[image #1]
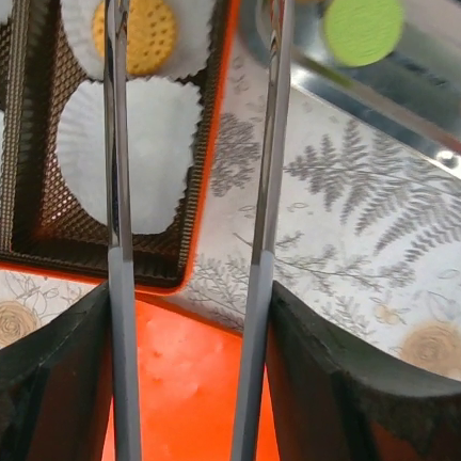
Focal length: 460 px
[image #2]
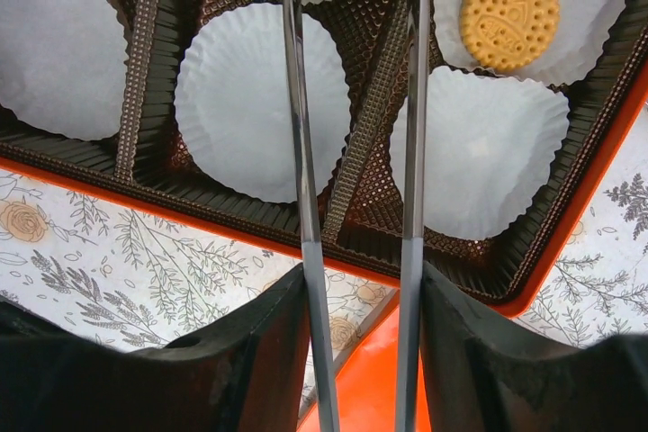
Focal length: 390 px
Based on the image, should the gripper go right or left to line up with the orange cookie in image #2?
Right
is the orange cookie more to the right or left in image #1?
Left
